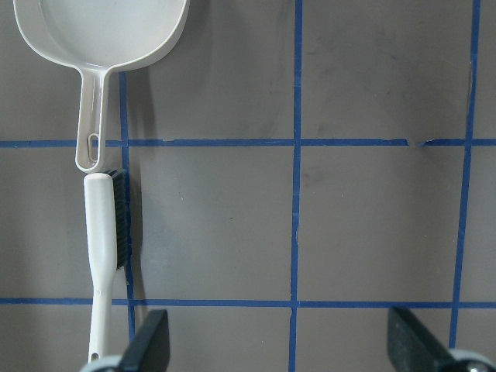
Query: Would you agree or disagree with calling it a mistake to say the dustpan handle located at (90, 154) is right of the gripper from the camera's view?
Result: agree
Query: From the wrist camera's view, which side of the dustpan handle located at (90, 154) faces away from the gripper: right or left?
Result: left
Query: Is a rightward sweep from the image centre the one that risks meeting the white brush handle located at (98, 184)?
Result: no
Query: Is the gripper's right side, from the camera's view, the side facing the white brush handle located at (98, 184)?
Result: no
